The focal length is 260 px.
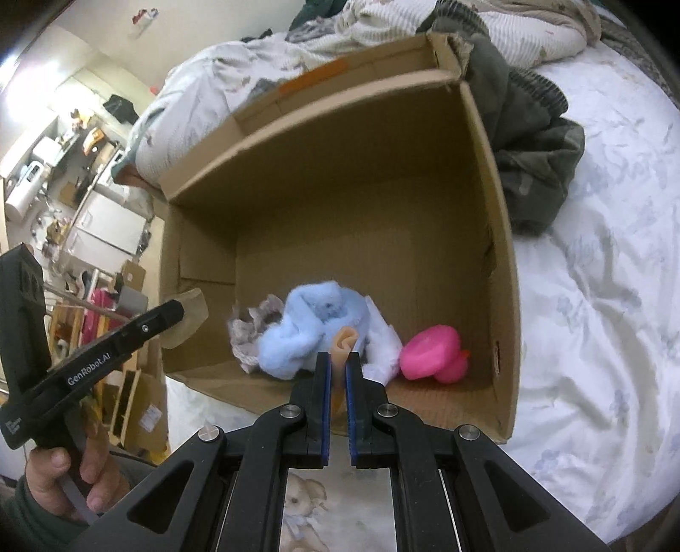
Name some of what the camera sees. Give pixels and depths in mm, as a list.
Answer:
- blue plush (306, 327): 176 mm

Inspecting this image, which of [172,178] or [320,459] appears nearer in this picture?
[320,459]

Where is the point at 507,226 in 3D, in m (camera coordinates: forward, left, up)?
(0.088, -0.069, 0.028)

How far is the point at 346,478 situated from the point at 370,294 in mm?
168

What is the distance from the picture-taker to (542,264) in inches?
6.80

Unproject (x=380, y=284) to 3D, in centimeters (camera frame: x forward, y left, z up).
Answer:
(21.9, -3.6, 0.8)

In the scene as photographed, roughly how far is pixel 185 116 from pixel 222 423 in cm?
58.0

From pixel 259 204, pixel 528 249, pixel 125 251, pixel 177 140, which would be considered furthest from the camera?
pixel 125 251

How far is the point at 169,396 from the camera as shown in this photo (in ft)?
1.102

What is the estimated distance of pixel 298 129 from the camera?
145 mm

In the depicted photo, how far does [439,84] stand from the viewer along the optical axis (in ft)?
0.324

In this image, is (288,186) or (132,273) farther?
(132,273)

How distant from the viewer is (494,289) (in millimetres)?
139

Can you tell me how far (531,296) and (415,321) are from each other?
0.336ft

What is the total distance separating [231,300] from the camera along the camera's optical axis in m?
0.301

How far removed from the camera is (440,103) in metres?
0.113

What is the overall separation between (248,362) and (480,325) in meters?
0.193

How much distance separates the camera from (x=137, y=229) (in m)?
2.096
